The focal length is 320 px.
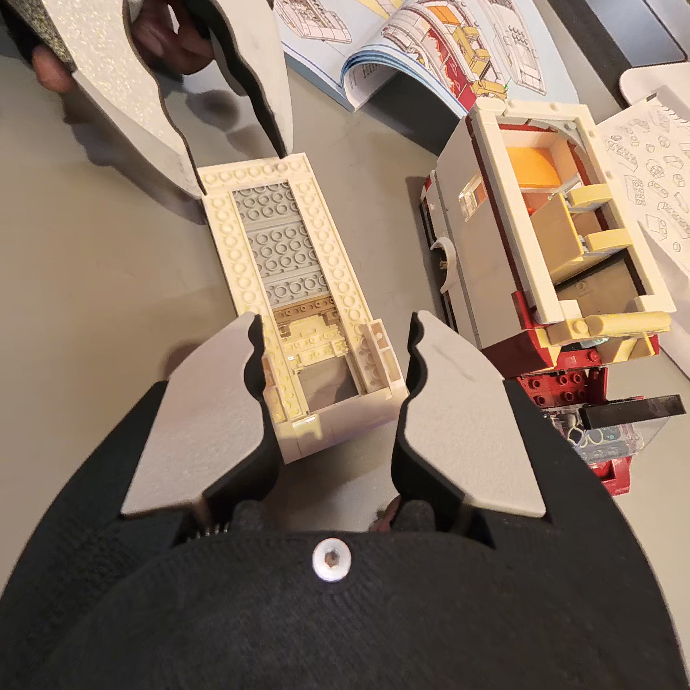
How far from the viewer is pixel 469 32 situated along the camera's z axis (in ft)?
0.651

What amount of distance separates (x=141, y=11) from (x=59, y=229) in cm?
12.1

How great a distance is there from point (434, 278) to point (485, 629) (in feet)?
0.583

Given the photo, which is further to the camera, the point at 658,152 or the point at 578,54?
the point at 578,54

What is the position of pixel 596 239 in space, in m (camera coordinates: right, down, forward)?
(0.111, -0.047, 0.144)

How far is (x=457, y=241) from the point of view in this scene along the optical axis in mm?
175

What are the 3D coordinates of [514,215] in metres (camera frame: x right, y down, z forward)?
(0.071, -0.055, 0.134)

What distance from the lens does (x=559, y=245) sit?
151 millimetres

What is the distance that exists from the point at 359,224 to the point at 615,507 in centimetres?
17.8

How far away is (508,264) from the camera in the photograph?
14.0 cm

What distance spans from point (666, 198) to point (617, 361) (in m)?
0.184

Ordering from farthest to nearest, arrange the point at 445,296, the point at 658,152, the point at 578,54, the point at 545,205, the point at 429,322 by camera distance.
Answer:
the point at 578,54 > the point at 658,152 > the point at 445,296 > the point at 545,205 > the point at 429,322

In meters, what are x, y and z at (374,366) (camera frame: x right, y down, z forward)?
(0.015, 0.010, 0.163)

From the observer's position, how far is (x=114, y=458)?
0.069 meters

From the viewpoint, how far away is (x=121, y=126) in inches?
4.98

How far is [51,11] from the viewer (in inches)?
4.17

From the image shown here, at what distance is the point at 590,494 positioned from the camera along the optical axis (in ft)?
0.211

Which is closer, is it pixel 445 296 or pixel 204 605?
pixel 204 605

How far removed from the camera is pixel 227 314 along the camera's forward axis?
0.170 metres

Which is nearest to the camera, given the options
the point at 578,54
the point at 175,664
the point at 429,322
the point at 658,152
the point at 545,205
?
the point at 175,664

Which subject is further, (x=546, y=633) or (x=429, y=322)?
(x=429, y=322)

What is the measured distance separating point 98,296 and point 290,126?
0.129 meters

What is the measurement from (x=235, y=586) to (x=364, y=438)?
12.3cm
